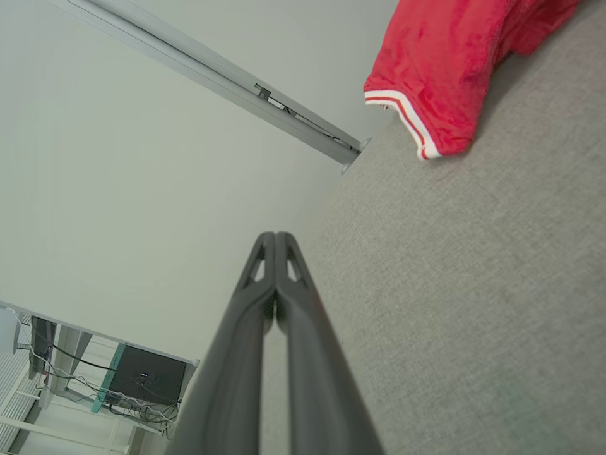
Input: 300mm — is point [404, 340] closer than that to the camera? Write 1 for yes and 0 for no.
Output: 1
Input: 270mm — is point [113, 73] closer than that to the camera? Write 1 for yes and 0 for no.
Output: 0
Input: 300mm — is point [64, 177] closer than that to the camera? Write 1 for yes and 0 for no.
Output: 0
Input: 200mm — is point [586, 334] closer than that to the camera? Write 1 for yes and 0 for no.
Output: 1
Input: 400mm — is point [17, 42] closer than that to the camera? Write 1 for yes and 0 for no.
Output: 0
Input: 990mm — is point [200, 110] closer than that to the camera? Write 1 for yes and 0 for no.
Output: 1
Input: distance from camera to point [414, 283]?
Output: 218mm
